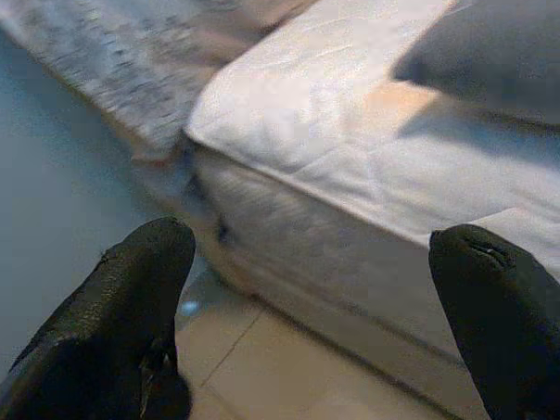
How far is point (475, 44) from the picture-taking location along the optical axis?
31.0 centimetres

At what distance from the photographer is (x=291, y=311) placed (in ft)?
3.094

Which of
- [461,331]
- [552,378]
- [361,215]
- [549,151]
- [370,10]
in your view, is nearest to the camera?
[552,378]

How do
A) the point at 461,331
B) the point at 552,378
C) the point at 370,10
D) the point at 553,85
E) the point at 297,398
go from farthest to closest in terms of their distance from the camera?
the point at 297,398, the point at 370,10, the point at 553,85, the point at 461,331, the point at 552,378

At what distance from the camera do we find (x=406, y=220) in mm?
408

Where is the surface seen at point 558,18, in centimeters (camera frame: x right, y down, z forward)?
(19.9, -13.7, 27.1)

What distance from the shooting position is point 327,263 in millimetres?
614

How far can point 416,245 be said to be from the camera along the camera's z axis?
41.5 cm

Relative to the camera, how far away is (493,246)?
81 mm

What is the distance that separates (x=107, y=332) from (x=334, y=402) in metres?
0.870

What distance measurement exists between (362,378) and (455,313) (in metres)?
0.835

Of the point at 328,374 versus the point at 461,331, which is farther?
the point at 328,374

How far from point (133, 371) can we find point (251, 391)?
0.905 m

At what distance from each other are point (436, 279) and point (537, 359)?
3.6 cm

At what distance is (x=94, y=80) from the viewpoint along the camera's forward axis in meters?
0.553

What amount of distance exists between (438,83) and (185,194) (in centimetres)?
53.2

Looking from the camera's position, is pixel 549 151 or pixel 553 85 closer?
pixel 553 85

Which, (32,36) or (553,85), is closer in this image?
(553,85)

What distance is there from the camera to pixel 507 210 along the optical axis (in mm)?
345

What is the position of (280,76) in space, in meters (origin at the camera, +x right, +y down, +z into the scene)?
(0.001, -0.214, 0.611)

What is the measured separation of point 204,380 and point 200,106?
67.5cm

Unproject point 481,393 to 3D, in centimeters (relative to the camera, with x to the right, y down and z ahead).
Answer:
(4.1, 3.8, 7.7)

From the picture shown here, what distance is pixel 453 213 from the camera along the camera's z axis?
1.231ft
